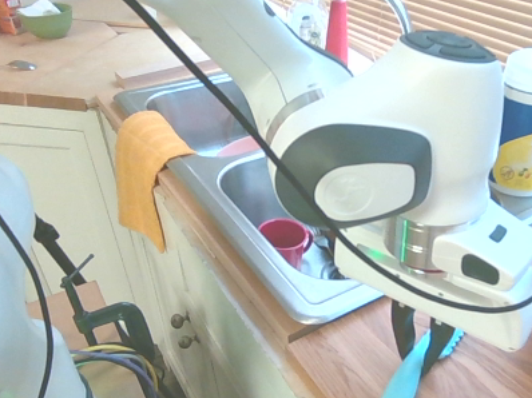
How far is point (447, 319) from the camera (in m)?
0.487
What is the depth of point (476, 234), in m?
0.422
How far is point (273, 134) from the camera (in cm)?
38.8
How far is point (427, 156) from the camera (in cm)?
36.1
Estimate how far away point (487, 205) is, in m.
0.425
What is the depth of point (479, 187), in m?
0.406
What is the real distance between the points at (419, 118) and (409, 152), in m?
0.026
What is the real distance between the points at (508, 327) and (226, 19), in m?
0.334
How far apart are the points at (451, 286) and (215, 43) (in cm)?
28.1
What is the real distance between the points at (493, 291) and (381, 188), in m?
0.140
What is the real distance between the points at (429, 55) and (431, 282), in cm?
21.1
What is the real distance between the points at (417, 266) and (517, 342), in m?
0.104
